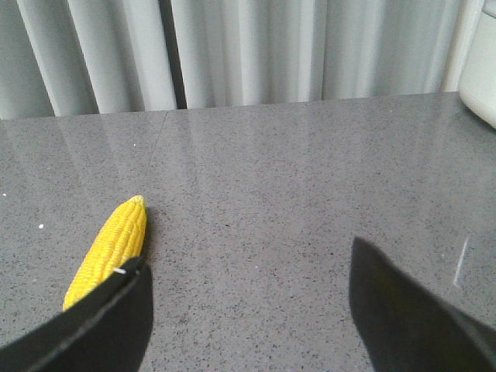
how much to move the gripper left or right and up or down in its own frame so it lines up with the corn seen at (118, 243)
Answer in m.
left by 0.130 m, then down by 0.122 m

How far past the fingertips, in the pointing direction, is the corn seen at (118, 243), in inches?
9.1 in

